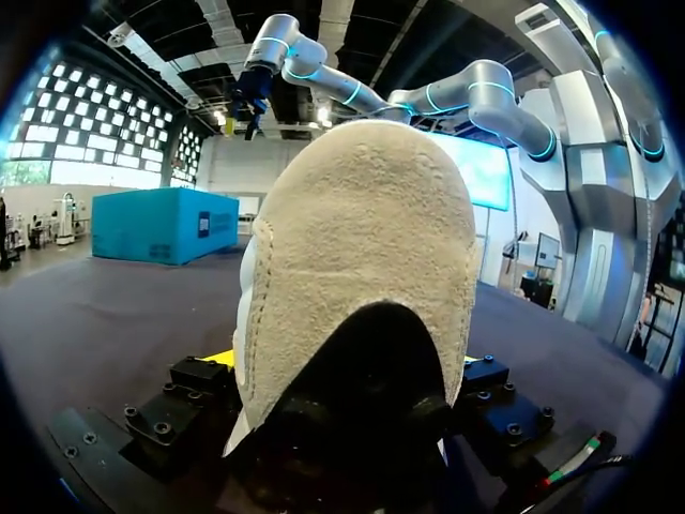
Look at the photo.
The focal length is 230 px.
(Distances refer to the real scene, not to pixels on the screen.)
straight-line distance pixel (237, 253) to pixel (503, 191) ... 2173 mm
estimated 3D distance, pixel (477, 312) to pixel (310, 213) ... 300 mm
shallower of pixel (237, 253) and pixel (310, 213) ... pixel (310, 213)
